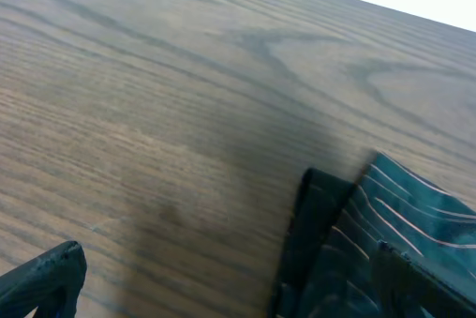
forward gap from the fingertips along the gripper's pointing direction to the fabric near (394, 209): 2.9 inches
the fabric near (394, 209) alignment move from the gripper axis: right: 3.9 inches; down: 1.5 inches
